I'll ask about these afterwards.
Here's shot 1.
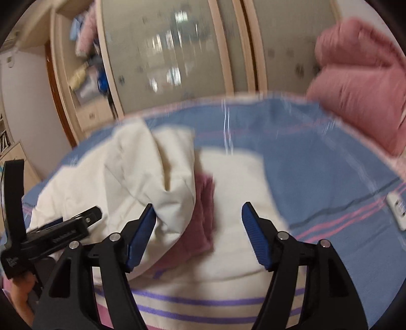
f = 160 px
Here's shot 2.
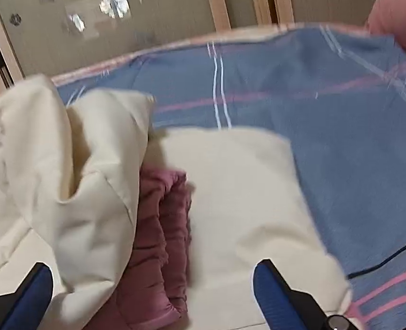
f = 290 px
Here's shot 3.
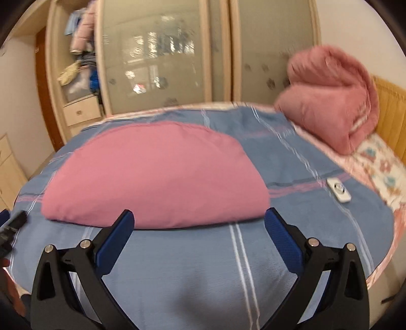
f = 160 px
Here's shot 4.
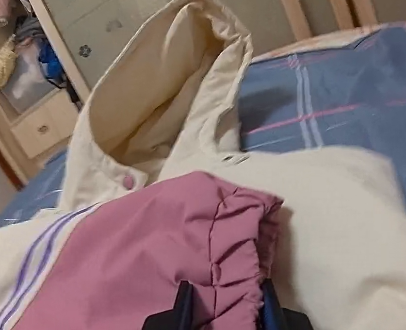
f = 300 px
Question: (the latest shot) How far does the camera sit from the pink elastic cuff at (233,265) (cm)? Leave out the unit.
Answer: 11.8

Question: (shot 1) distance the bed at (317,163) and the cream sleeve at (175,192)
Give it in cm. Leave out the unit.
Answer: 32.3

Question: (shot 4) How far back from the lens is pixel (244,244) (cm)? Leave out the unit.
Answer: 12.4

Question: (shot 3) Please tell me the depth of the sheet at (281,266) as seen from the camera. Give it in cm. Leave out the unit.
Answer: 20.0

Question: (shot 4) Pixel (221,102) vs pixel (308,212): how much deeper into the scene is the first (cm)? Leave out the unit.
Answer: 22.4

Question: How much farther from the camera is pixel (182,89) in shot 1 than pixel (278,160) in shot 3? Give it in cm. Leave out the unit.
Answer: 44.9

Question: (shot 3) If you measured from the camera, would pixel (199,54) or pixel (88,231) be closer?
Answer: pixel (88,231)

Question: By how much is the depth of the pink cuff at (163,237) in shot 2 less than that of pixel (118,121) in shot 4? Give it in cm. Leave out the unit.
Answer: 20.7

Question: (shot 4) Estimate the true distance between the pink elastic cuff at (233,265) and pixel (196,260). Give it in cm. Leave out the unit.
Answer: 1.7

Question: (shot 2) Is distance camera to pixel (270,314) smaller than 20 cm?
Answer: Yes.

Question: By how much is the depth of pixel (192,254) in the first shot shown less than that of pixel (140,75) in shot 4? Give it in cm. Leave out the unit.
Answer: 21.2

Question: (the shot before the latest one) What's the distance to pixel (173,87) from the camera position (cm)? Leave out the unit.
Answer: 100.4

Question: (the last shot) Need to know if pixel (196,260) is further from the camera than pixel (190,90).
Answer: No.

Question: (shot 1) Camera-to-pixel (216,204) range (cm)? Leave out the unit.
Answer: 20.5

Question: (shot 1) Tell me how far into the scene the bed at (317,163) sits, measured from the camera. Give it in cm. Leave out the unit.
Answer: 27.8

